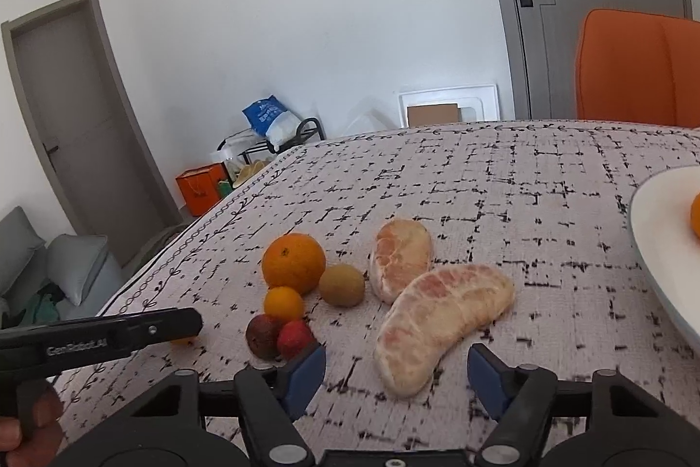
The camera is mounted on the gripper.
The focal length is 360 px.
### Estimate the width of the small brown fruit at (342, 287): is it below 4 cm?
Yes

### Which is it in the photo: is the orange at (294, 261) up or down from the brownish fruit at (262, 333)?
Up

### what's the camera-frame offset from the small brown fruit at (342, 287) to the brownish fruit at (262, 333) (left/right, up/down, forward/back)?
Left by 4.2 cm, down by 2.4 cm, back by 2.3 cm

